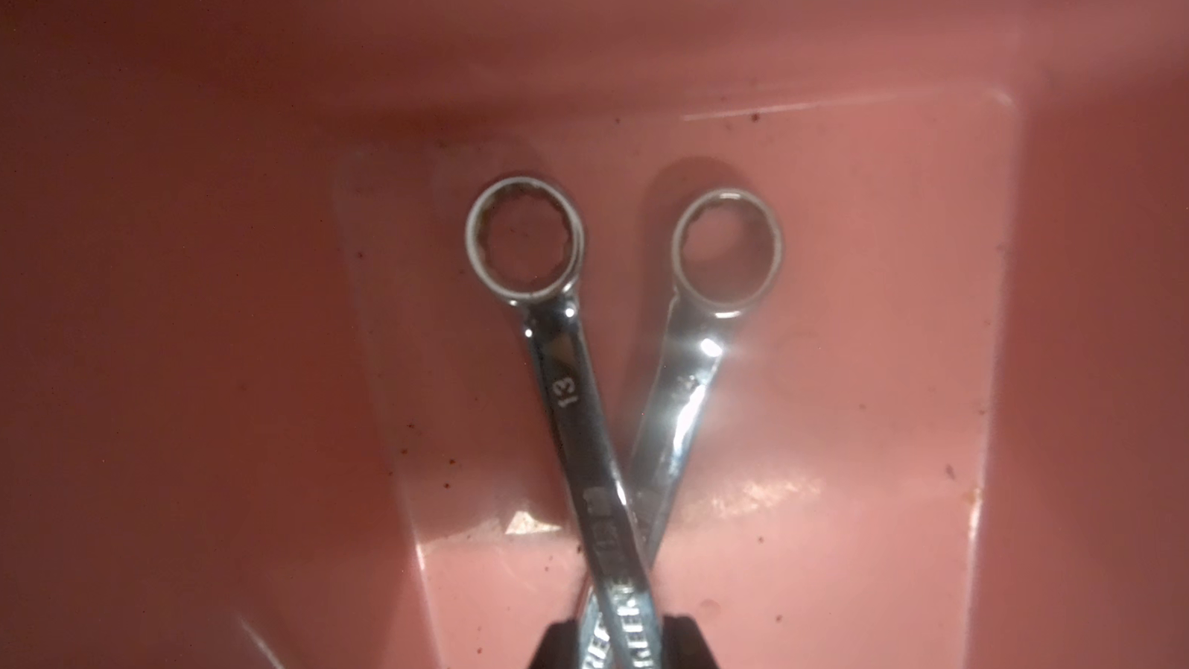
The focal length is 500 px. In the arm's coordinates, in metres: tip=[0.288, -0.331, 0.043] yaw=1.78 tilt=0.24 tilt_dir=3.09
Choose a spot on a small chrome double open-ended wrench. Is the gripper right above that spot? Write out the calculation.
Small chrome double open-ended wrench: at (617, 537)
Where the gripper would land: (623, 568)
Error right in the image ≈ -0.002 m
Error up in the image ≈ 0.006 m
Image right, in the arm's axes = (cos(yaw), sin(yaw)) = (cos(1.78), sin(1.78)) = (-0.208, 0.978)
Image up, in the arm's axes = (-sin(yaw), cos(yaw)) = (-0.978, -0.208)
Move = error right × image right + error up × image up = -0.002 × (-0.208, 0.978) + 0.006 × (-0.978, -0.208) = (-0.005, -0.003) m
Goal = tip + move = (0.288, -0.331) + (-0.005, -0.003) = (0.283, -0.334) m
Distance to move = √((-0.005)² + (-0.003)²) = 0.006 m
Lined up (within 0.02 m)? 0.006 < 0.02, so yes
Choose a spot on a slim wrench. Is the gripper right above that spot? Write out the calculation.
Slim wrench: at (702, 320)
Where the gripper would land: (623, 568)
Error right in the image ≈ 0.017 m
Error up in the image ≈ 0.051 m
Image right, in the arm's axes = (cos(yaw), sin(yaw)) = (cos(1.78), sin(1.78)) = (-0.208, 0.978)
Image up, in the arm's axes = (-sin(yaw), cos(yaw)) = (-0.978, -0.208)
Move = error right × image right + error up × image up = 0.017 × (-0.208, 0.978) + 0.051 × (-0.978, -0.208) = (-0.053, 0.006) m
Goal = tip + move = (0.288, -0.331) + (-0.053, 0.006) = (0.235, -0.325) m
Distance to move = √((-0.053)² + 0.006²) = 0.053 m
Lined up (within 0.02 m)? 0.053 ≥ 0.02, so no
